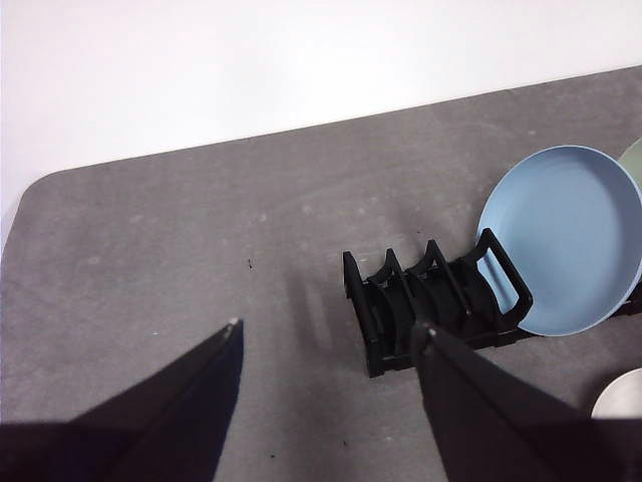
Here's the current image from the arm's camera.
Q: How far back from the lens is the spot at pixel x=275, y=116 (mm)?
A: About 807 millimeters.
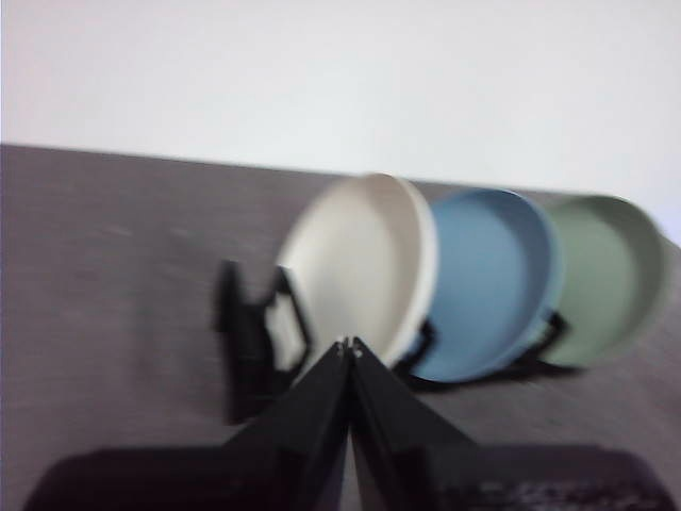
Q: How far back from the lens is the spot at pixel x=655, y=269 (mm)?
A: About 494 millimeters.
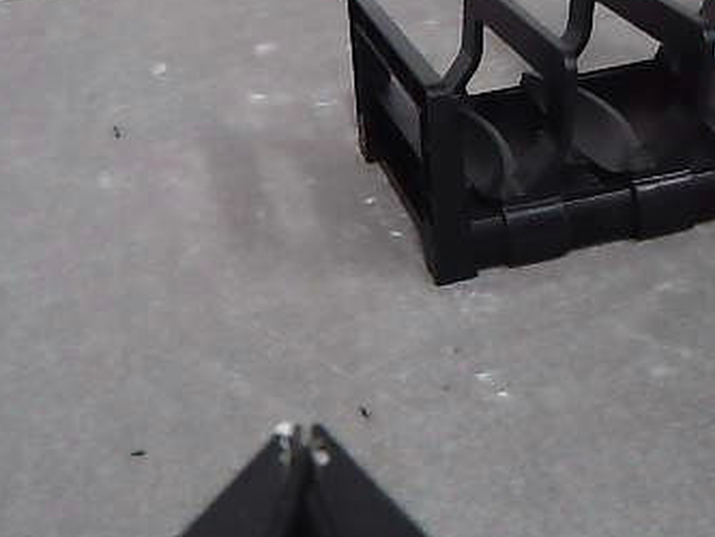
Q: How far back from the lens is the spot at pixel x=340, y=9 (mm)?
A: About 639 millimeters.
